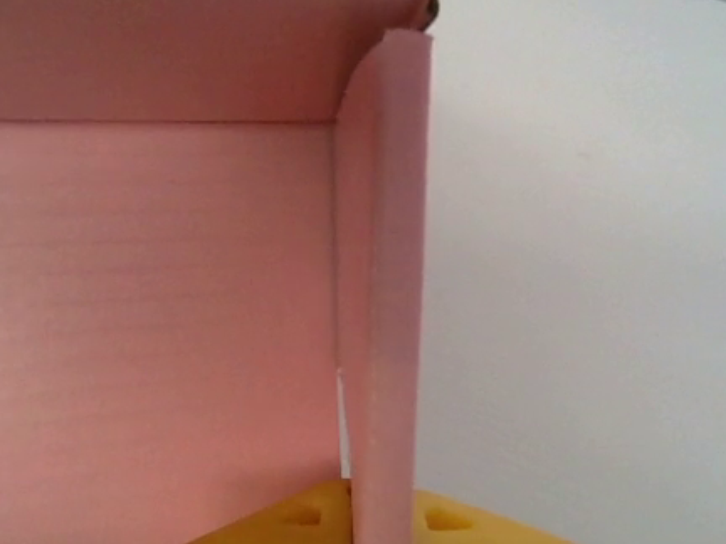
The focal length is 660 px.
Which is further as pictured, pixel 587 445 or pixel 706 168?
pixel 706 168

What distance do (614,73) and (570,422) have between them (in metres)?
0.22

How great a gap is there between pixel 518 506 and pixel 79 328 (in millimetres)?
199

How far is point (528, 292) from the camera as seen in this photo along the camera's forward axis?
301mm

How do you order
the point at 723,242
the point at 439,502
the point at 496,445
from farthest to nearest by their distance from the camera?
the point at 723,242
the point at 496,445
the point at 439,502

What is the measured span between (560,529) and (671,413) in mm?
70

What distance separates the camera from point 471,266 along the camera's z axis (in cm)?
30.8

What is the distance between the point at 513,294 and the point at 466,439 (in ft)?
0.24

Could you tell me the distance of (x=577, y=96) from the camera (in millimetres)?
369

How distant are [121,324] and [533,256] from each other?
0.24 m

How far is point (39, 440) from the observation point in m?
0.10

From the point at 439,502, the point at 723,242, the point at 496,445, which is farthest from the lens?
the point at 723,242

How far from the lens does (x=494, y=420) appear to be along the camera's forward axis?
269 millimetres

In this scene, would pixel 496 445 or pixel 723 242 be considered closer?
pixel 496 445

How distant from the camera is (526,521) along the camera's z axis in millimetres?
249

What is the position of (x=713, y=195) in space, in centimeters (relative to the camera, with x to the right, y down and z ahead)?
(17.9, -3.9, 33.3)

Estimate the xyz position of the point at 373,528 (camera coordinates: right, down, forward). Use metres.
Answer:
(0.001, 0.024, 0.063)

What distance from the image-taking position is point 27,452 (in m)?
0.10

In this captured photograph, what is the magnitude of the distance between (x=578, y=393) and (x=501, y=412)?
0.113 ft

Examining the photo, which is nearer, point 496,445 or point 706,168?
point 496,445

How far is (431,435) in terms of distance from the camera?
0.27 m

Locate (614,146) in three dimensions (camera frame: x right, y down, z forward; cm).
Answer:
(13.5, -6.7, 34.9)

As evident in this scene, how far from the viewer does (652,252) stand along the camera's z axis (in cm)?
31.4
